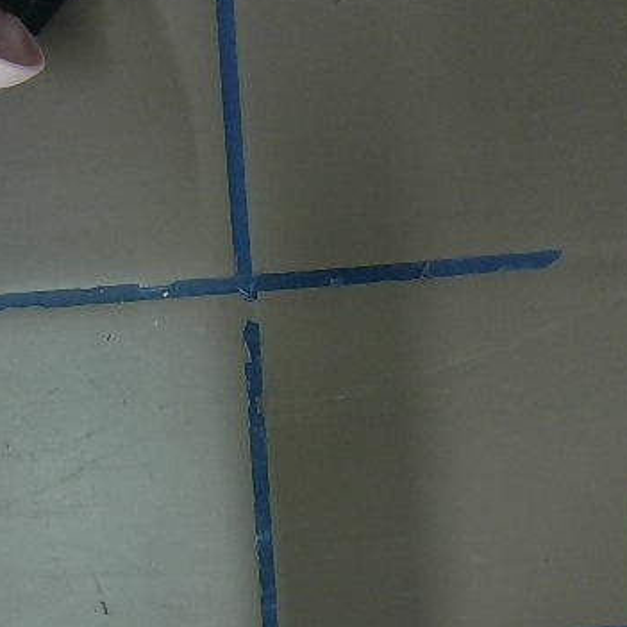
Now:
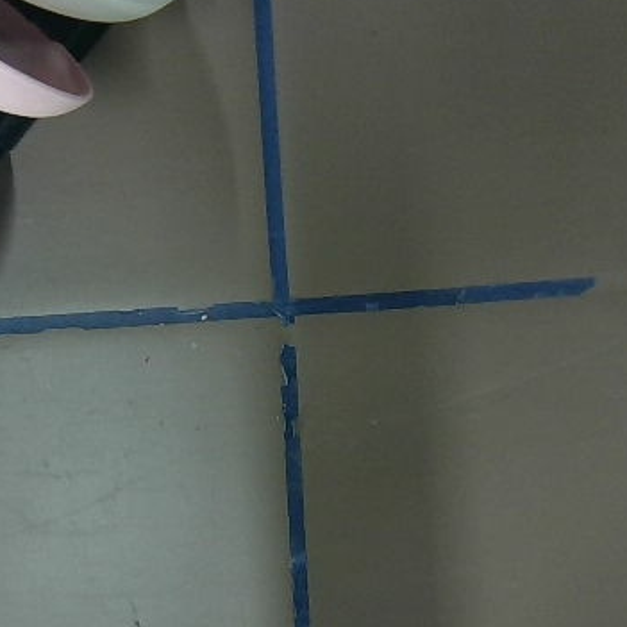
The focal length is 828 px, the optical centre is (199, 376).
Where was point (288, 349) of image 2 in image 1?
[251, 325]
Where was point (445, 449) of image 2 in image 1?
[411, 424]
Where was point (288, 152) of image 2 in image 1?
[249, 125]
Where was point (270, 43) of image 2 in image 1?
[229, 13]
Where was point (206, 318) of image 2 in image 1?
[168, 295]
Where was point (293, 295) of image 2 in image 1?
[256, 271]
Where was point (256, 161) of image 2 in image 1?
[216, 134]
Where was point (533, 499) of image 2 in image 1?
[499, 474]
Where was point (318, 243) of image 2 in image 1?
[281, 218]
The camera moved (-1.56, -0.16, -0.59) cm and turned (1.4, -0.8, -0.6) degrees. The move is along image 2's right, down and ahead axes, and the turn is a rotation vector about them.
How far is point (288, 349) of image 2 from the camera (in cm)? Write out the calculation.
In image 1: (251, 325)
Lens distortion: small
Corrected for the turn = (251, 325) rotated by (-1.4, 0.8, 0.6) degrees = (263, 346)
Shift in x = 263 - 288 = -25 px
Pixels from centre = 263 - 199 = 64 px
Depth = (focal length × move right - pixels from centre × move ahead) / shift = (828 × (-1.56) - 64 × (-0.59)) / (-25) = (-1291.68 - (-37.76)) / (-25) = -1253.92 / (-25) = 50.2 cm
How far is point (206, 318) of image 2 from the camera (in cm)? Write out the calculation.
In image 1: (168, 295)
Lens distortion: small
Corrected for the turn = (168, 295) rotated by (-1.4, 0.8, 0.6) degrees = (180, 315)
Shift in x = 180 - 206 = -26 px
Pixels from centre = 180 - 199 = -19 px
Depth = (focal length × move right - pixels from centre × move ahead) / shift = (828 × (-1.56) - (-19) × (-0.59)) / (-26) = (-1291.68 - 11.21) / (-26) = -1302.89 / (-26) = 50.1 cm
